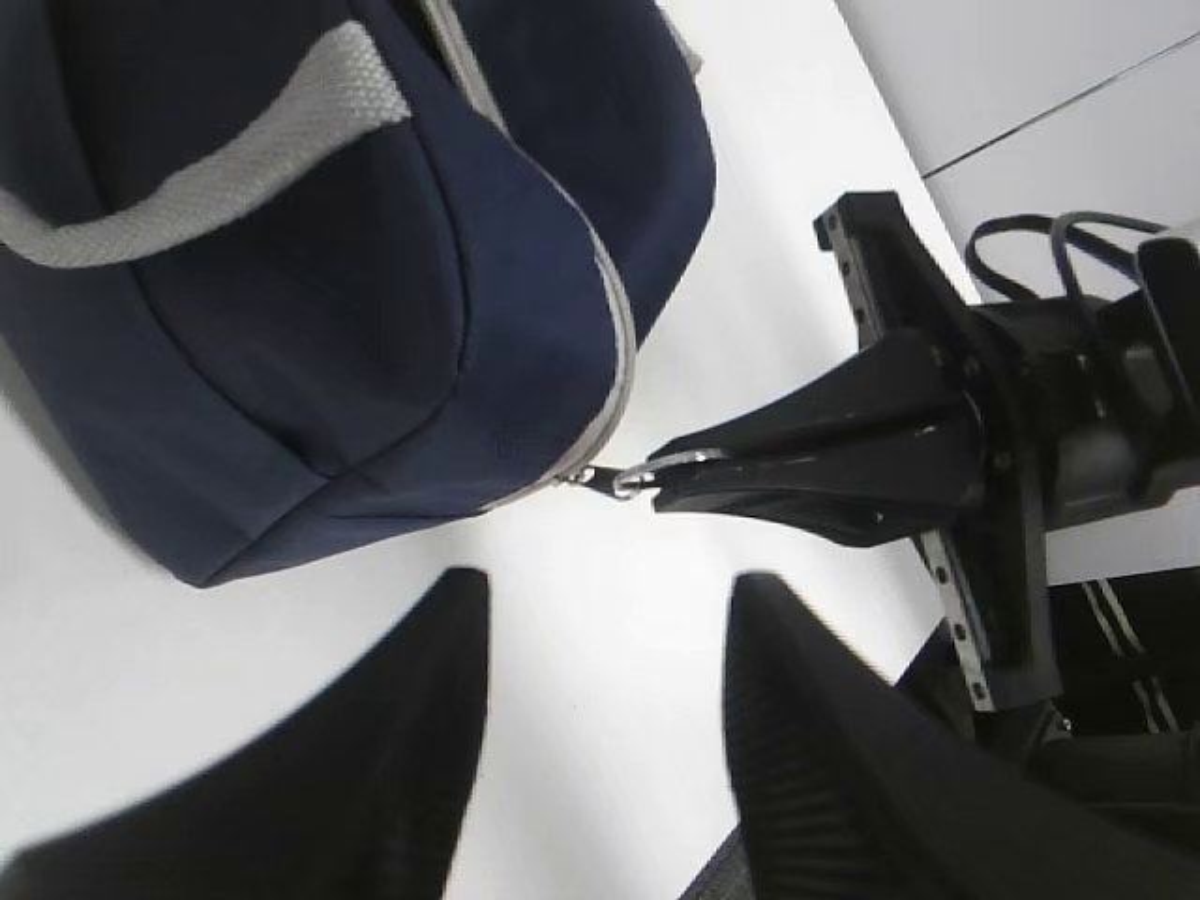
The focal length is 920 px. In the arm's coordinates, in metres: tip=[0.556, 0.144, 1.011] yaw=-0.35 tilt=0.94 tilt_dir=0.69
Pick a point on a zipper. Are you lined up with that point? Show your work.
Zipper: pixel (627, 336)
Going straight down, the gripper lands at: (181, 748)
Offset right in the image ≈ 0.050 m
Offset up in the image ≈ 0.091 m
Image right, in the arm's axes = (cos(yaw), sin(yaw)) = (cos(-0.35), sin(-0.35)) = (0.939, -0.343)
Image up, in the arm's axes = (-sin(yaw), cos(yaw)) = (0.343, 0.939)
Move = offset right × image right + offset up × image up = 0.050 × (0.939, -0.343) + 0.091 × (0.343, 0.939) = (0.078, 0.068) m
New position = tip + move = (0.556, 0.144) + (0.078, 0.068) = (0.634, 0.212) m
Distance to move = √(0.078² + 0.068²) = 0.103 m
Lined up (within 0.02 m)? 0.103 ≥ 0.02, so no
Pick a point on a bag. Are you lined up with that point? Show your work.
Bag: pixel (360, 257)
Going straight down, the gripper lands at: (181, 748)
Offset right in the image ≈ -0.020 m, ignoring height (the point only appears right of the landing spot because of the viewpoint)
Offset up in the image ≈ 0.086 m
Image right, in the arm's axes = (cos(yaw), sin(yaw)) = (cos(-0.35), sin(-0.35)) = (0.939, -0.343)
Image up, in the arm's axes = (-sin(yaw), cos(yaw)) = (0.343, 0.939)
Move = offset right × image right + offset up × image up = -0.020 × (0.939, -0.343) + 0.086 × (0.343, 0.939) = (0.011, 0.088) m
New position = tip + move = (0.556, 0.144) + (0.011, 0.088) = (0.567, 0.232) m
Distance to move = √(0.011² + 0.088²) = 0.089 m
Lined up (within 0.02 m)? 0.089 ≥ 0.02, so no
